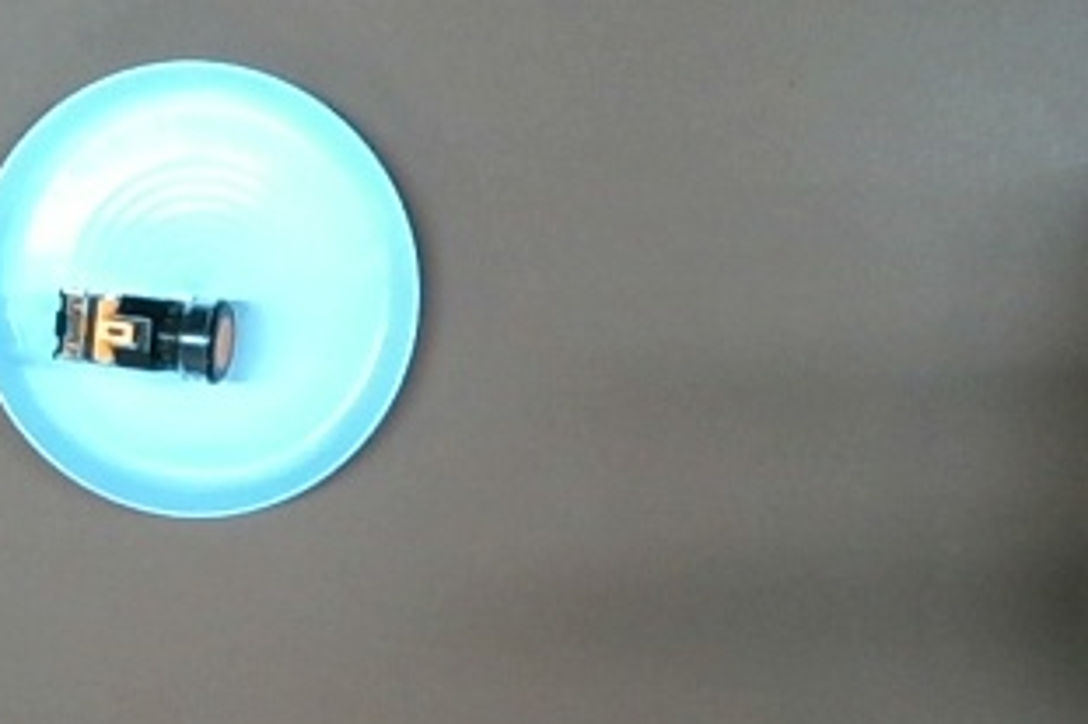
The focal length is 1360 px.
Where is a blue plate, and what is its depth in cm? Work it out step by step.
Pixel: (187, 176)
Opposite edges: (33, 127), (359, 454)
Span in the image = √((359 − 33)² + (454 − 127)²) = 462 px
Actual span ≈ 18.9 cm
Distance = focal length × actual span ÷ span in the image = 1360 × 18.9 ÷ 462 = 55.6 cm
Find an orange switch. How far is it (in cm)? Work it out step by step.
Pixel: (152, 334)
Opposite edges: (56, 330), (234, 343)
Span in the image = √((234 − 56)² + (343 − 330)²) = 178 px
Actual span ≈ 7.2 cm
Distance = focal length × actual span ÷ span in the image = 1360 × 7.2 ÷ 178 = 55.0 cm
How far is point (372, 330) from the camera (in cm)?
56.7
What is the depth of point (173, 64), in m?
0.543
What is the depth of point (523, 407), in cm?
57.9
